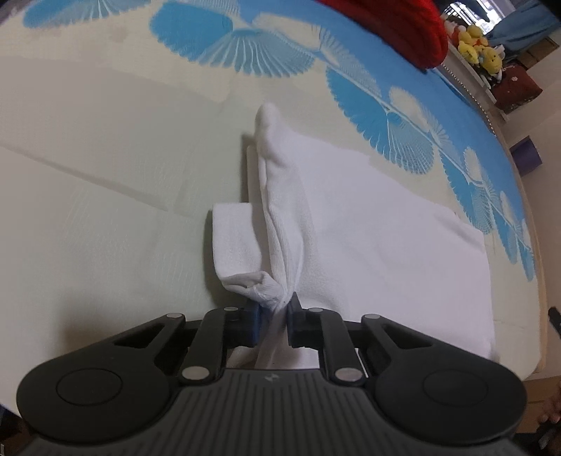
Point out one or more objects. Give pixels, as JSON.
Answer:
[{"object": "small white garment", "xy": [368, 239]}]

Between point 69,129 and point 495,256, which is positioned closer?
point 69,129

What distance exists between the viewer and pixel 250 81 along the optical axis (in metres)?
0.28

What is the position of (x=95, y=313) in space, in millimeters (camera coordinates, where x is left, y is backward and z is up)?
(127, -148, -56)

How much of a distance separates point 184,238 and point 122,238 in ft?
0.16

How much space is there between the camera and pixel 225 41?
289mm

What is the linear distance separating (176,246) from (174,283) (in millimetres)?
29

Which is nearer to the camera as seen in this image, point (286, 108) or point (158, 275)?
point (158, 275)

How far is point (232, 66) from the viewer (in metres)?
0.28

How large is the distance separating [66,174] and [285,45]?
0.37 meters

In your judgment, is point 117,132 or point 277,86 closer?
point 117,132

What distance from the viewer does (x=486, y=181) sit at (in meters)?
0.60

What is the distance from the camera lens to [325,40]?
415mm

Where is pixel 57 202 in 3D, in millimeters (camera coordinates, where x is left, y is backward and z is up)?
(173, -154, 26)

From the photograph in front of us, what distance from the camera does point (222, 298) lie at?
192 millimetres

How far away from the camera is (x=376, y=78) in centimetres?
45.1

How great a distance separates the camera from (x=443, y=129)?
0.54 meters

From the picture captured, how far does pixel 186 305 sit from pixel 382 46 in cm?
84.1
